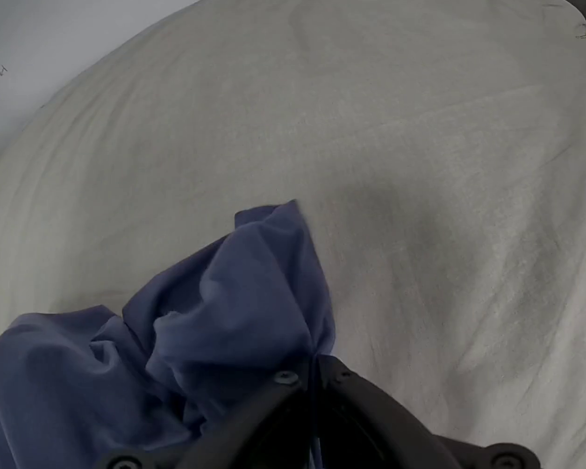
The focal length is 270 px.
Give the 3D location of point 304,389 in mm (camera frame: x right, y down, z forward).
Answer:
(3, 52, 80)

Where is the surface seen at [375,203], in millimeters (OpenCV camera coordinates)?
(44, -17, 139)

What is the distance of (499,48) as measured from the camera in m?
0.167

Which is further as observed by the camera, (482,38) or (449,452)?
(482,38)

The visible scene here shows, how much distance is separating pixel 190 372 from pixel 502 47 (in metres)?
0.369

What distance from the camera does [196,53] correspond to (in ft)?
0.921

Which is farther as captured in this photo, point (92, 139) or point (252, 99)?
point (92, 139)

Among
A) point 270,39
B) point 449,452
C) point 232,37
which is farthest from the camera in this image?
point 232,37

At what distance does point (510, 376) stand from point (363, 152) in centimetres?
15.0

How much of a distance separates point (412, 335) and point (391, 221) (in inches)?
2.32

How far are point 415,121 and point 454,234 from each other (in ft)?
0.270

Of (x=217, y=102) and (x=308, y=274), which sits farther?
(x=217, y=102)

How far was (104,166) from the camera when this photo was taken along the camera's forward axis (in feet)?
0.723

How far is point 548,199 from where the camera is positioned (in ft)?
0.360

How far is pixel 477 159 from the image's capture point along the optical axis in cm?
13.3

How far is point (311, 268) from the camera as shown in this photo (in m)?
0.129

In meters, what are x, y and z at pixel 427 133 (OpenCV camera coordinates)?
(0.085, -0.066, 0.148)

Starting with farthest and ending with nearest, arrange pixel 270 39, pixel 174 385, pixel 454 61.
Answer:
pixel 270 39 → pixel 454 61 → pixel 174 385

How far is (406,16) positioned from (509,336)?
1.069 ft

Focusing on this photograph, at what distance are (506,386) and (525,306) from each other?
0.042 m

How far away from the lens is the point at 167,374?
0.117 m

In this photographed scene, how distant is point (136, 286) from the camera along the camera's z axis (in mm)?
156

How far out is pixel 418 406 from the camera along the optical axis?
0.096 m
